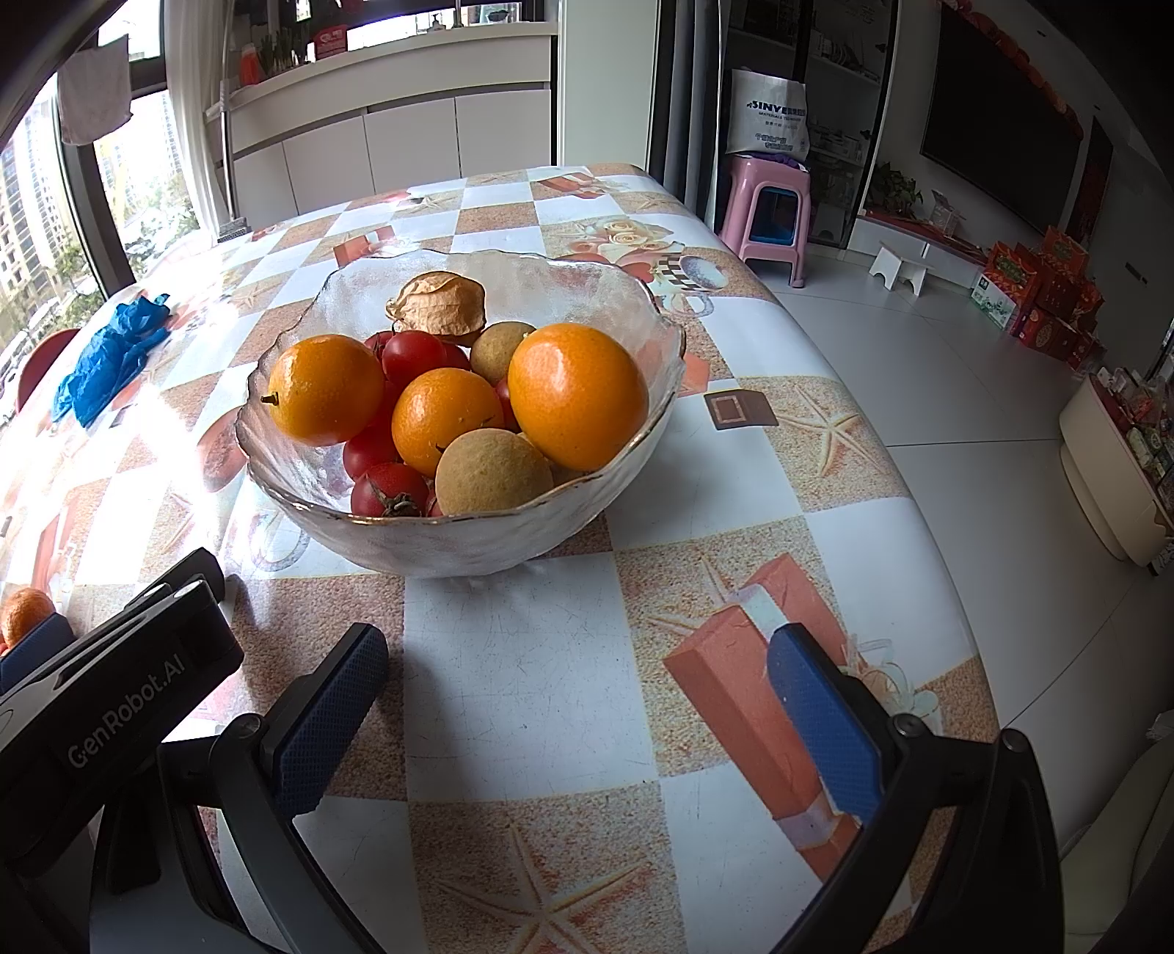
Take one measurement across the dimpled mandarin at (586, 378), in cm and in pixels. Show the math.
Actual size ≈ 3.0 cm
Endpoints: (530, 439), (619, 344)
Apparent size = √((619 - 530)² + (439 - 344)²) = 130 px
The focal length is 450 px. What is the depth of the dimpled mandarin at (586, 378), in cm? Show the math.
Depth = focal length · actual size / apparent size = 450 · 3.0 / 130 = 10.4 cm
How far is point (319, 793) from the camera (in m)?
0.065
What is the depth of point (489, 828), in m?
0.085
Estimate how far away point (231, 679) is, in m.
0.100
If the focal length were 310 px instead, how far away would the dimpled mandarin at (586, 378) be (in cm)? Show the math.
Depth = focal length · actual size / apparent size = 310 · 3.0 / 130 = 7.2 cm
